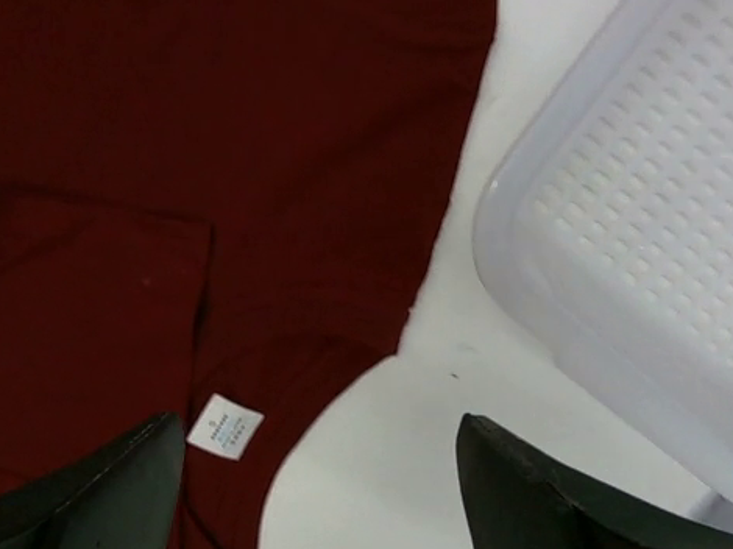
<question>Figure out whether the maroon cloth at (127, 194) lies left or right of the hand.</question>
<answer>Left</answer>
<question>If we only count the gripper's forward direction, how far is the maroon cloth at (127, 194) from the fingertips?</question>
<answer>6.8 inches</answer>
